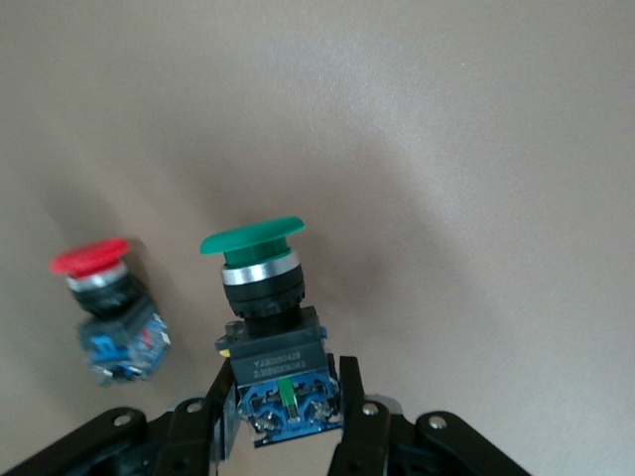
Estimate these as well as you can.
Prompt: From where this photo was taken, how far away is the green button at (265, 328), in centimetres? Number only.
Response: 14.2

Prompt: What's the distance to the spot at (78, 310) from the camera position, in centimetres? Number only.
Response: 24.3

Prompt: is the camera less than 40 centimeters away from the spot at (473, 91)
Write 1 for yes and 0 for no.
Response: 1

Prompt: How far back from the lens is the spot at (103, 38), in centimetres? Number only.
Response: 20.6

Prompt: How far from the camera would you say the spot at (441, 343) is, in centimetres? Number only.
Response: 22.9

Prompt: please estimate depth for the spot at (387, 109)
[centimetres] Number only.
Response: 20.3

